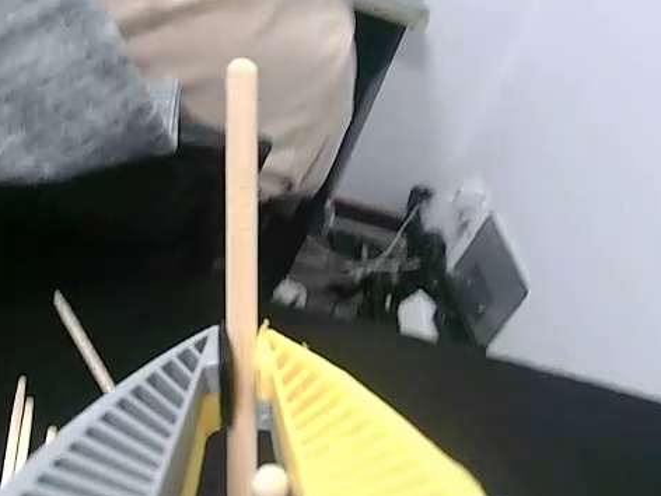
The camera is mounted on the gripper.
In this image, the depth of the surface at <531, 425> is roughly 0.571 m.
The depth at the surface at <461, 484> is 0.090 m.
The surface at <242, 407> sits 0.139 m from the camera.
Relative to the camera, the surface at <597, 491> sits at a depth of 0.528 m.
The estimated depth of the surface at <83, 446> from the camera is 0.091 m.
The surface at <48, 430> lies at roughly 0.427 m from the camera.
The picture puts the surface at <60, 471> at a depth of 0.086 m.
